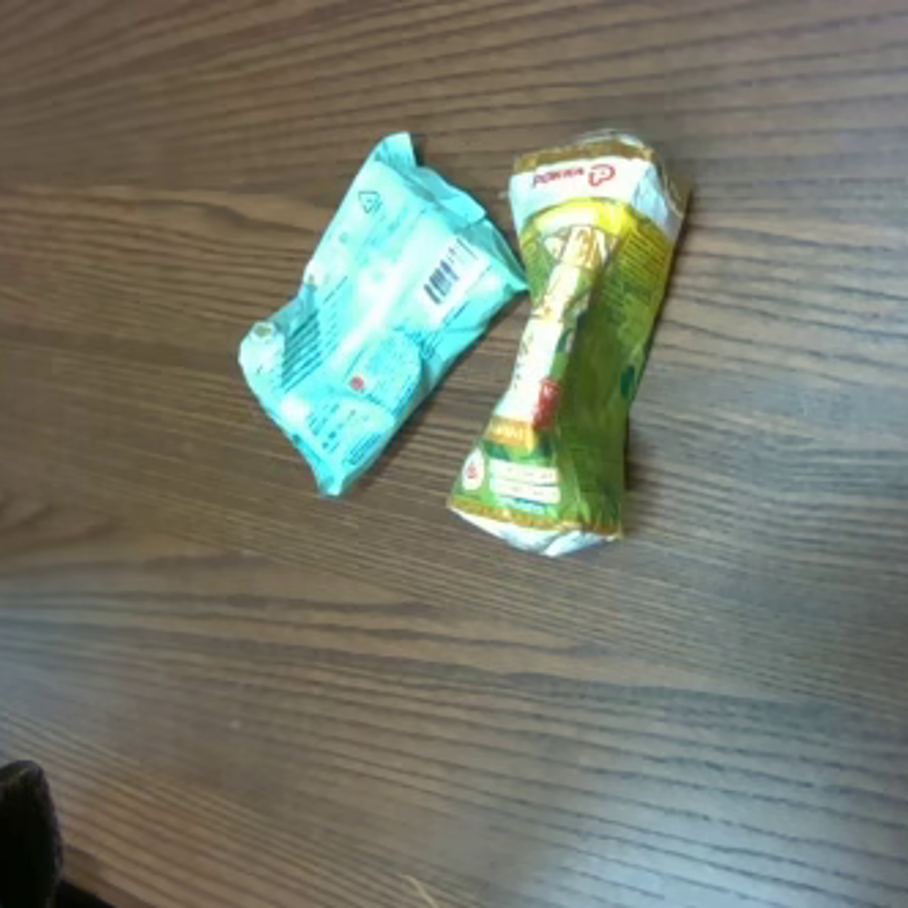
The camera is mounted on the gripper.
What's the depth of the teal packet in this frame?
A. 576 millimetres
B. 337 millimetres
B. 337 millimetres

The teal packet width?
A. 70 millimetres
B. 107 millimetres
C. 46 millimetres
A. 70 millimetres

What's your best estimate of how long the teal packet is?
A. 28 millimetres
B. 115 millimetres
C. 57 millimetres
B. 115 millimetres

